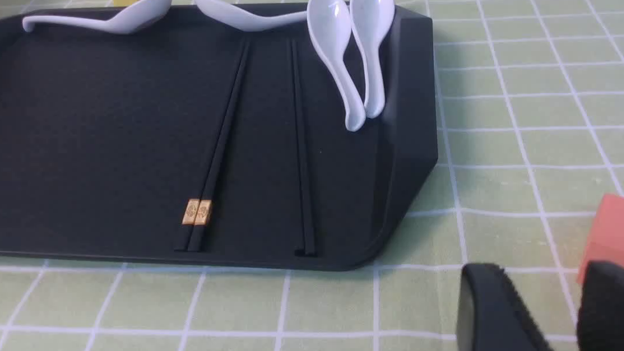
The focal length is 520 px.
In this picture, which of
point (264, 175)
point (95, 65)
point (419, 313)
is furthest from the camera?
point (95, 65)

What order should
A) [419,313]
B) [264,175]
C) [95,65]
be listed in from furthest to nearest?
1. [95,65]
2. [264,175]
3. [419,313]

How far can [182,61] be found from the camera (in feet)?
1.49

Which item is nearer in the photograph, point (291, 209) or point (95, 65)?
point (291, 209)

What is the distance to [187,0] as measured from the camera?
543 millimetres

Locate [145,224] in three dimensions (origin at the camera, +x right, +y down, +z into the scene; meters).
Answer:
(-0.102, 0.030, 0.325)

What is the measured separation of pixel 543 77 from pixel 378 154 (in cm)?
15.1

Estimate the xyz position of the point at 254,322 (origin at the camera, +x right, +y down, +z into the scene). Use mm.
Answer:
(-30, 76, 273)

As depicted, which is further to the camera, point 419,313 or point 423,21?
point 423,21

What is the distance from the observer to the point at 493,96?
1.270 ft

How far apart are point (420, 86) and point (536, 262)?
140mm

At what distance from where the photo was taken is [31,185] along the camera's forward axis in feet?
1.18

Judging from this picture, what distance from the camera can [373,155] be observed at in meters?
0.35

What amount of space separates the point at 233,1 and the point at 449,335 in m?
0.40

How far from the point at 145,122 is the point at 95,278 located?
0.449 feet

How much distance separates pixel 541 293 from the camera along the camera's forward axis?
0.27 metres

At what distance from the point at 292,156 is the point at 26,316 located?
0.18m

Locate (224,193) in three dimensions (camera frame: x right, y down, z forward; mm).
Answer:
(-56, 12, 337)

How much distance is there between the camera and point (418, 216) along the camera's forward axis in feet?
1.03

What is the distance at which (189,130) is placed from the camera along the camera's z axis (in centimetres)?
38.6

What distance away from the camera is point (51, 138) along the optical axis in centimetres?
39.5

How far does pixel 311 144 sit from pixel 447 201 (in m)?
0.10

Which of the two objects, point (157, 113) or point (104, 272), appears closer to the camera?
point (104, 272)
